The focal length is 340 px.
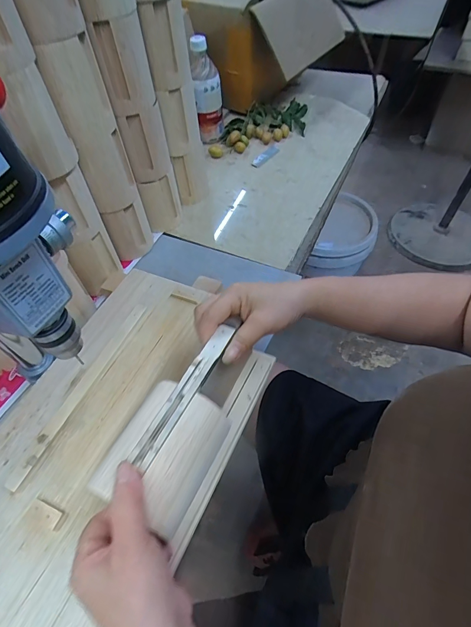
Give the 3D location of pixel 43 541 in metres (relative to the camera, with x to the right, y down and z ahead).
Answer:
(-0.175, 0.209, 0.314)

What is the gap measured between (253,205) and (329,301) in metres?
0.352

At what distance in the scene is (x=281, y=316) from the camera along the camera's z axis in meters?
0.324

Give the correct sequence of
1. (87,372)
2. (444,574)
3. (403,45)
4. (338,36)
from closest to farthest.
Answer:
(444,574)
(87,372)
(338,36)
(403,45)

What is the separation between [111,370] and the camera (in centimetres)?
41.7

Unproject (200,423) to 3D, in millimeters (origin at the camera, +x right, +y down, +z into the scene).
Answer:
(-28, 90, 281)

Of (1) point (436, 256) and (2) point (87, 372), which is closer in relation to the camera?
(2) point (87, 372)

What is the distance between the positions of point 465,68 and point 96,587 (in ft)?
7.646

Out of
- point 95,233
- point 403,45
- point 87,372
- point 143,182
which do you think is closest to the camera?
point 87,372

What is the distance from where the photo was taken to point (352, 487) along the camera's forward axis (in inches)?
13.52

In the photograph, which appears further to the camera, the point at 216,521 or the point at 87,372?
the point at 216,521

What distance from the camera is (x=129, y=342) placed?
439 mm

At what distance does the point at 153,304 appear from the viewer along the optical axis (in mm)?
469

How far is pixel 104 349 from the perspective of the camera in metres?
0.436

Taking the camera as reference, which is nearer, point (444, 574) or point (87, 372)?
point (444, 574)

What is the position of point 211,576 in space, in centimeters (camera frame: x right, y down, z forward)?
(-6.0, 65.9, 86.1)

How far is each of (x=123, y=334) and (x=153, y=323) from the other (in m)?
0.040

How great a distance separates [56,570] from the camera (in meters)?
0.303

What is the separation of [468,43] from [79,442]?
2.377 metres

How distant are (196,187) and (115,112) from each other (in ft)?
0.683

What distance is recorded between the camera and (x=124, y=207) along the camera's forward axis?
50.3cm

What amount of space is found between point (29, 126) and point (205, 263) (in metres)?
0.287

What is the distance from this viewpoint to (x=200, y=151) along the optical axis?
2.028 ft
